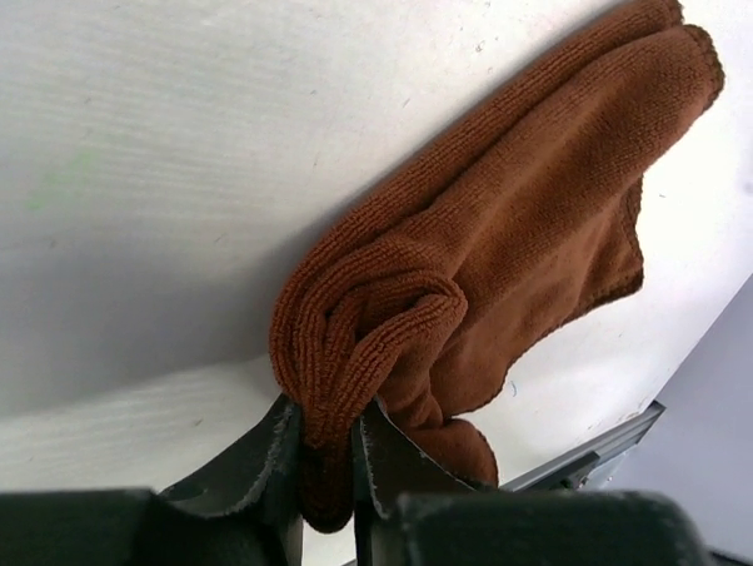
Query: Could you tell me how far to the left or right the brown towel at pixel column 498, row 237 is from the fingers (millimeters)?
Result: Right 56 millimeters.
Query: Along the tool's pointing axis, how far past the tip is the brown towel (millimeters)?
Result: 48 millimeters.
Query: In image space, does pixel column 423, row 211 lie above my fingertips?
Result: Yes.
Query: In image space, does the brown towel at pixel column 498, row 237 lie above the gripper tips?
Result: Yes.
